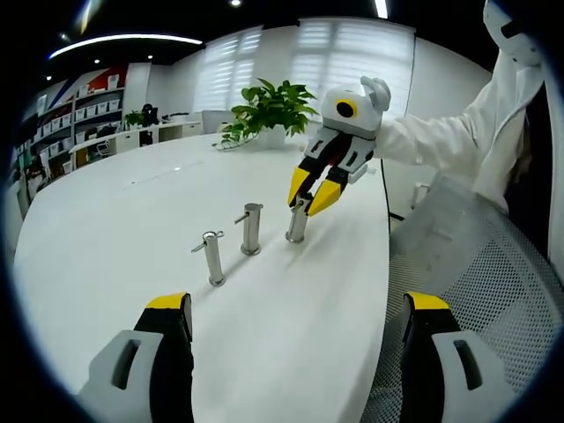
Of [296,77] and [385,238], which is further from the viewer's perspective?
[296,77]

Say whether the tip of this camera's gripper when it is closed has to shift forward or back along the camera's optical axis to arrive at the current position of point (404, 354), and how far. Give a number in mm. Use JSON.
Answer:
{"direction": "back", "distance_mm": 53}

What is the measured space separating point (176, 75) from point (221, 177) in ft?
17.295

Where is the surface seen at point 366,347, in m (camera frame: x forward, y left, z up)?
(0.138, -0.070, -0.129)

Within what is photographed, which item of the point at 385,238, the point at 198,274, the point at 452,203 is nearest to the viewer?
the point at 198,274

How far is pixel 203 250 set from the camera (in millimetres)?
220

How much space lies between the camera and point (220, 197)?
0.352m

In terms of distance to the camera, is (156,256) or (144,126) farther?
(144,126)

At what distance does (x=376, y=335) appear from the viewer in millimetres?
151

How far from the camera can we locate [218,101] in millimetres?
2845

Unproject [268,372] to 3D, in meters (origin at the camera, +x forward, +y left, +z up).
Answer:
(0.110, 0.021, -0.127)

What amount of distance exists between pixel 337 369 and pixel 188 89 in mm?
4907

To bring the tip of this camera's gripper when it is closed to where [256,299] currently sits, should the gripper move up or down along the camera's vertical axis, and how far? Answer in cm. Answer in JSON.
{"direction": "down", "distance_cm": 2.8}

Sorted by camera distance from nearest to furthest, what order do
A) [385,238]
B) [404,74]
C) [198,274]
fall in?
[198,274] → [385,238] → [404,74]

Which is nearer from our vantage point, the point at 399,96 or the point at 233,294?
the point at 233,294

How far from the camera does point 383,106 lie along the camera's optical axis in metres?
0.186

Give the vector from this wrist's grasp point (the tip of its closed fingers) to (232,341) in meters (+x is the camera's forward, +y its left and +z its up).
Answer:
(0.014, 0.058, -0.052)

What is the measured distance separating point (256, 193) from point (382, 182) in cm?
53.4

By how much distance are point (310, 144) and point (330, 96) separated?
7.4 cm

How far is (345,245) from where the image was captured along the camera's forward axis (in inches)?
11.17

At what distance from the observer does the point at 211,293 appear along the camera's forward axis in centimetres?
17.0

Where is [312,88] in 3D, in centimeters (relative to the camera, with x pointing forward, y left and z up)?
(210.9, -24.8, 171.7)

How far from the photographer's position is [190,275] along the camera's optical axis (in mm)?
182

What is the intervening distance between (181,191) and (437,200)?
19.64 inches

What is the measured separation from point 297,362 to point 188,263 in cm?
16.4

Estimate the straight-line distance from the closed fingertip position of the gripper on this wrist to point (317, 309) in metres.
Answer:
0.076

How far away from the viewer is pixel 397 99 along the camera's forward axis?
1711 mm
